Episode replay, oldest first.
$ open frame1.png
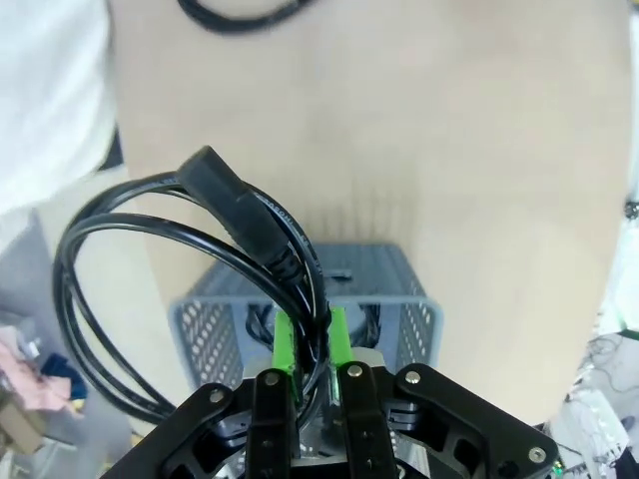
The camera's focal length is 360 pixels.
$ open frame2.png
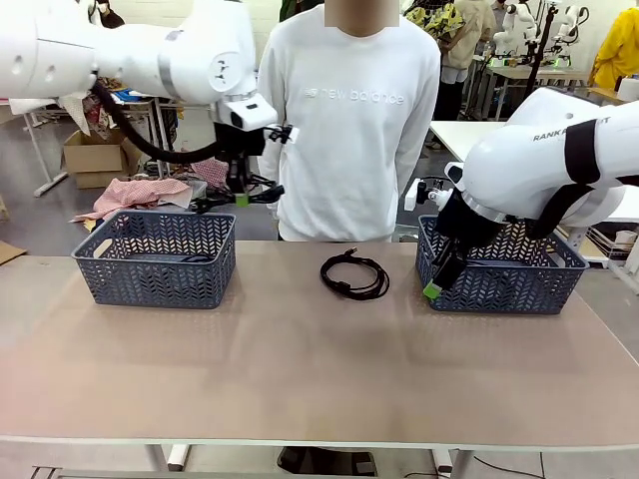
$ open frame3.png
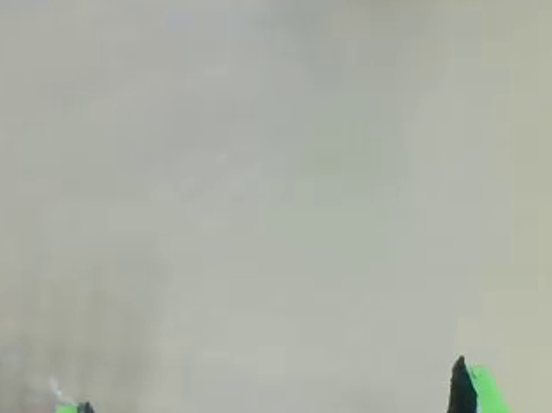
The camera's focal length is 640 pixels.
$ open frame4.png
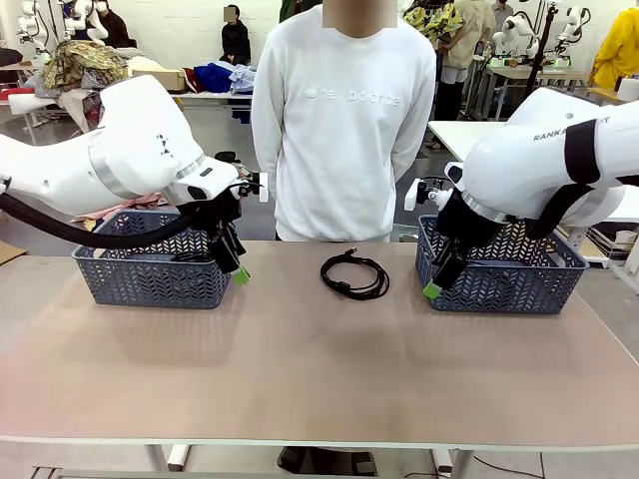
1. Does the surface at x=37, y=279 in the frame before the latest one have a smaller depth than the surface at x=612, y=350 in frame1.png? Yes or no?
Yes
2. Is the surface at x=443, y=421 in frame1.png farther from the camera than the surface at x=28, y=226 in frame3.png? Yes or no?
No
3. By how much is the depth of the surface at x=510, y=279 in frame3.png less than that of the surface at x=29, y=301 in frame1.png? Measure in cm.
130.0 cm
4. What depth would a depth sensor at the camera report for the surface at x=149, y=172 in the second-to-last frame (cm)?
30.7 cm
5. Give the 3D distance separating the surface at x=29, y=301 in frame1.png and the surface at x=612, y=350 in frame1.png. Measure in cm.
339.7 cm
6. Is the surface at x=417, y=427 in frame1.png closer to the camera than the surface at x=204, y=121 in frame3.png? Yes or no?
Yes
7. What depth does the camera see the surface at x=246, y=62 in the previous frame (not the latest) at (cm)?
31.0 cm
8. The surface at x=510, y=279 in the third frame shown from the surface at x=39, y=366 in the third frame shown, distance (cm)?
24.6 cm
